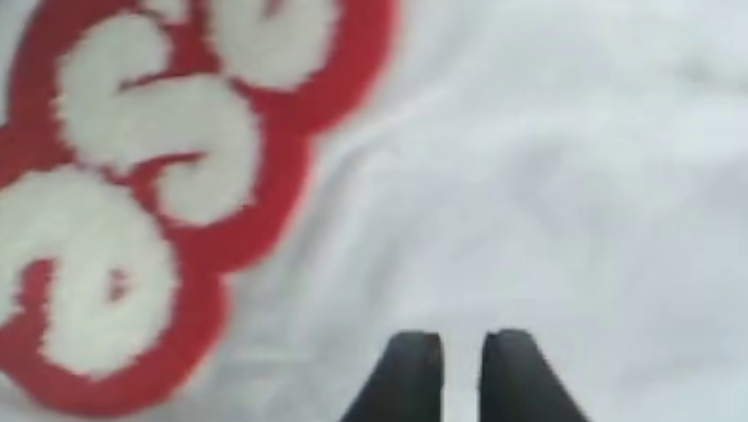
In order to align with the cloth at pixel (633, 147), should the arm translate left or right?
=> Right
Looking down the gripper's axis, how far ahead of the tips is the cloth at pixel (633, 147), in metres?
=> 0.09 m
